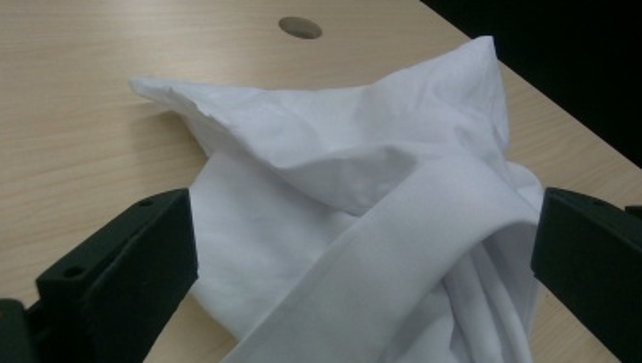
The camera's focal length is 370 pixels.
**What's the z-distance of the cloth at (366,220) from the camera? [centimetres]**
13.4 centimetres.

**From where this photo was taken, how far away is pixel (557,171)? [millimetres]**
345 millimetres.

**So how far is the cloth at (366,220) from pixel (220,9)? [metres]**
0.354 metres.

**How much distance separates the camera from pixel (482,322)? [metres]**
0.139 metres.

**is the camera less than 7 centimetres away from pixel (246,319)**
No.

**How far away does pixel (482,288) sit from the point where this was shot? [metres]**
0.143 metres.

